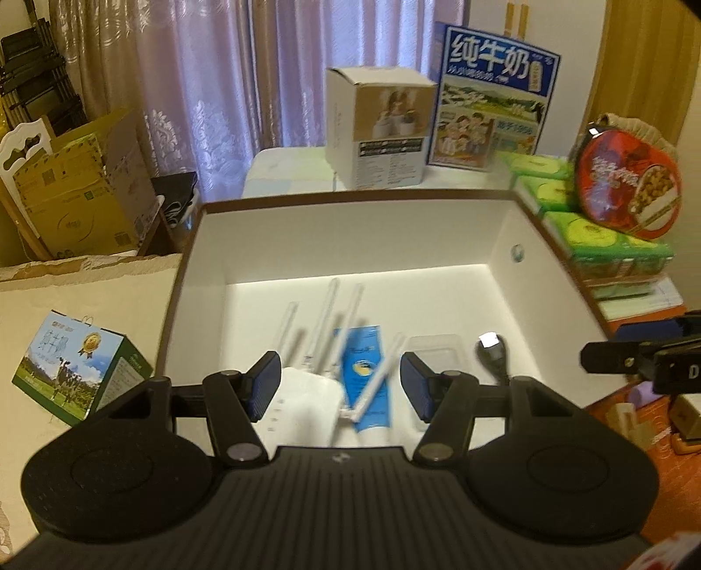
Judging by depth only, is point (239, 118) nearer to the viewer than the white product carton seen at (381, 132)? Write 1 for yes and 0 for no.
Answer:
0
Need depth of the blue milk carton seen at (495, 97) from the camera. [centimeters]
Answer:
46.9 cm
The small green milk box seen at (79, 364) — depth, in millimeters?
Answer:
439 mm
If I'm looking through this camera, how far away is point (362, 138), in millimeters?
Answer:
445 mm
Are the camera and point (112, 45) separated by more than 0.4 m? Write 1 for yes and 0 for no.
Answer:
1
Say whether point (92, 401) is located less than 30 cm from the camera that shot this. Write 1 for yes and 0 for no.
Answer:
0
